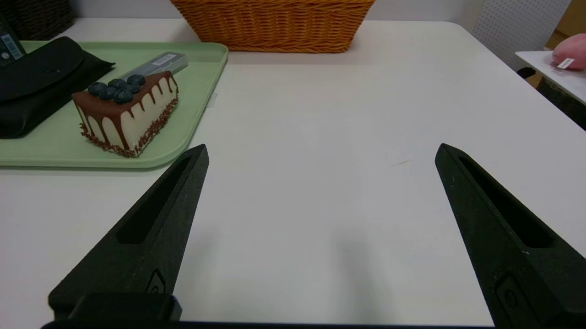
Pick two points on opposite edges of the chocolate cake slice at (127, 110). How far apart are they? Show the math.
Physical size ≈ 7.2 cm
Edge pixels: (122, 80), (137, 156)
Size in pixels = √((137 - 122)² + (156 - 80)²) = 77 px
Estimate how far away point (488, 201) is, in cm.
8.5
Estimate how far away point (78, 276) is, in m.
0.063
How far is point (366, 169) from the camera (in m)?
0.261
